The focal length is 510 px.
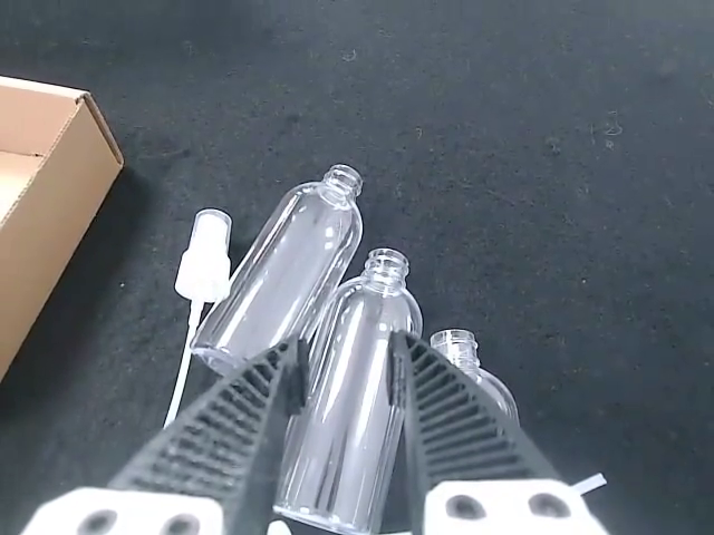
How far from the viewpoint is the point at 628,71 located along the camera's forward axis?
276 millimetres

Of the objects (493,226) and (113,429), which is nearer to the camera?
(113,429)

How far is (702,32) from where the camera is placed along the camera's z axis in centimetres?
28.9

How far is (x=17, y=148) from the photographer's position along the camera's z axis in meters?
0.258

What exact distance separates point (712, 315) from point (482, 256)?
99mm

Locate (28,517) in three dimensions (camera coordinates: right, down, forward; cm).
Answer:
(-12.1, 9.5, 18.8)

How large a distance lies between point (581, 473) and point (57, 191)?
23.7 centimetres

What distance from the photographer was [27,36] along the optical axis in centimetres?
30.1

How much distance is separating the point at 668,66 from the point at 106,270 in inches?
12.23

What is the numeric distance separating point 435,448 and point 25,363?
0.645 ft

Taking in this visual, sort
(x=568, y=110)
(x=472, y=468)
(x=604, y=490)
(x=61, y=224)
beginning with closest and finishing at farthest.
(x=472, y=468) → (x=604, y=490) → (x=61, y=224) → (x=568, y=110)

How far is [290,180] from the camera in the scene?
9.88 inches

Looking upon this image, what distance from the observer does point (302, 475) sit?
0.166 metres

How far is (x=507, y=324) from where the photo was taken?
0.709 ft

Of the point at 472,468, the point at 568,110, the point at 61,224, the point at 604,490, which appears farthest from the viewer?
the point at 568,110

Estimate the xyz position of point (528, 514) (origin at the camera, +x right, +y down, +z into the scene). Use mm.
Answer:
(26, 37, 75)

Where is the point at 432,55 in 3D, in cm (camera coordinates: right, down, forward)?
(4.6, -11.8, 28.5)

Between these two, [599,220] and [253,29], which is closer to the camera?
[599,220]

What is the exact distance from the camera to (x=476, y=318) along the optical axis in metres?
0.218

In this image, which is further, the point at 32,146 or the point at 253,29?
the point at 253,29

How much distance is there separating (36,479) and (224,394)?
5.45 inches

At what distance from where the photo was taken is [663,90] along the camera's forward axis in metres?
0.270

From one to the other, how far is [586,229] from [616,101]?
82mm
